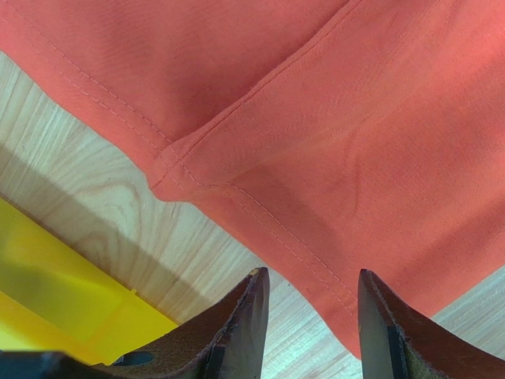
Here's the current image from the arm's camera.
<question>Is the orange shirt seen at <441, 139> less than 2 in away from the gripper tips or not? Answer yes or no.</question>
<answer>no</answer>
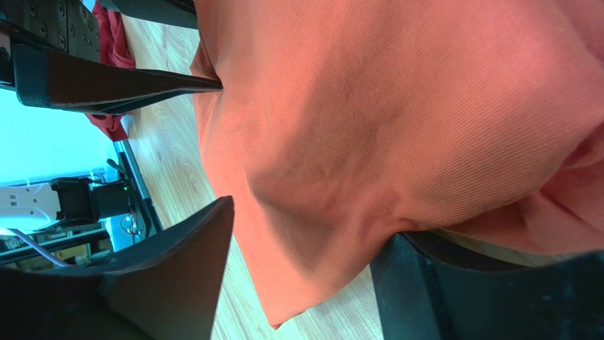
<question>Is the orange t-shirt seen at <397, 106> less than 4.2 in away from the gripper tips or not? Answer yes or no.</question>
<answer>yes</answer>
